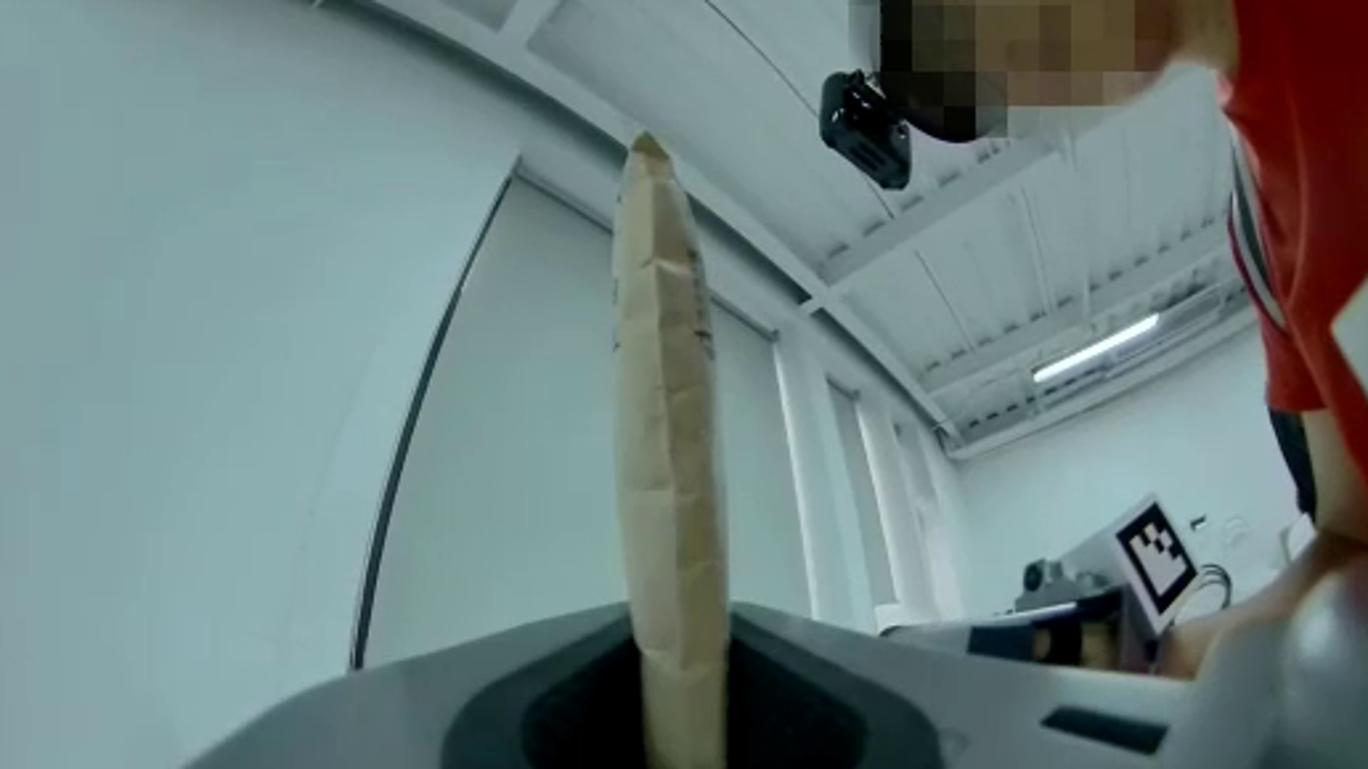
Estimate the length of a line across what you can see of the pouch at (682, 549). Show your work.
Real size: about 2.2 cm
Edges: (622, 554), (725, 547)
Size in pixels = sqrt((725 - 622)^2 + (554 - 547)^2) = 103 px
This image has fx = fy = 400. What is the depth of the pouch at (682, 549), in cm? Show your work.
Distance = focal length * real size / size in pixels = 400 * 2.2 / 103 = 8.5 cm
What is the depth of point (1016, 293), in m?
2.31
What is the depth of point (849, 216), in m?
1.91
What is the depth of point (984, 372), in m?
2.88
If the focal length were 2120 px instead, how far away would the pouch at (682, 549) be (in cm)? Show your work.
Distance = focal length * real size / size in pixels = 2120 * 2.2 / 103 = 45.3 cm
